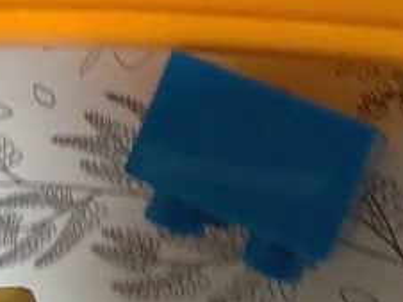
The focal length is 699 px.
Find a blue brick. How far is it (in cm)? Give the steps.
Pixel: (252, 179)
Edges: (141, 124), (348, 212)
Size in pixels = √((348 − 141)² + (212 − 124)²) = 225 px
Actual size ≈ 3.1 cm
Depth = focal length × actual size ÷ size in pixels = 699 × 3.1 ÷ 225 = 9.6 cm
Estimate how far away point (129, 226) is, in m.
0.129
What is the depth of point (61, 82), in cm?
13.6
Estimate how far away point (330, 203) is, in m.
0.093
